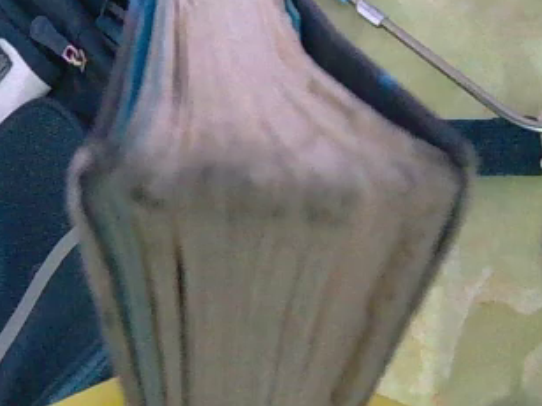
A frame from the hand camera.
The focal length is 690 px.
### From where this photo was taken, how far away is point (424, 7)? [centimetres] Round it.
Roughly 32 cm.

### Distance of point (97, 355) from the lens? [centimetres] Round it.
Depth: 28 cm.

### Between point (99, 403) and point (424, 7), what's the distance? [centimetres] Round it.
28 cm

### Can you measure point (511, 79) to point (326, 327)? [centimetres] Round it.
About 27 cm apart.

